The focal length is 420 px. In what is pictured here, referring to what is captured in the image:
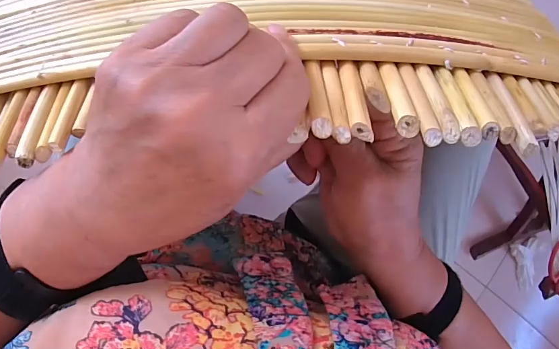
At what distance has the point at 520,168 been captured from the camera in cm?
70.2

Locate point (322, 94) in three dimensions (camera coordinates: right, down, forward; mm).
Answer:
(20, -35, 181)

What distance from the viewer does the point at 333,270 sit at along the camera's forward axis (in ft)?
1.115

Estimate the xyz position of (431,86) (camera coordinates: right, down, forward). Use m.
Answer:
(0.071, -0.041, 0.180)

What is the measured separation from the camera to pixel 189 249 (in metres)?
0.300

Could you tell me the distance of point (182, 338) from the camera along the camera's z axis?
0.165 meters

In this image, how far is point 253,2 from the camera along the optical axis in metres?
0.216

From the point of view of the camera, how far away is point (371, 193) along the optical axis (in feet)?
0.698

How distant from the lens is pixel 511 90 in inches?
7.16

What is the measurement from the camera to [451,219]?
34.1 centimetres

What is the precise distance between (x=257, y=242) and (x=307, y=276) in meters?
0.048

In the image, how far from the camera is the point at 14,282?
165 millimetres

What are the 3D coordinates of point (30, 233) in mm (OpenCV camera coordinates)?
(-111, 25, 161)

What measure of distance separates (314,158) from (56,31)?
0.583 ft
